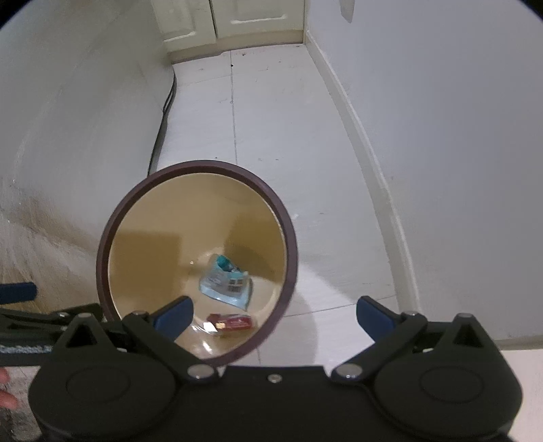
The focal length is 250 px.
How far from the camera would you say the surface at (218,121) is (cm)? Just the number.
66
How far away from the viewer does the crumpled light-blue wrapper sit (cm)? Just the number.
46
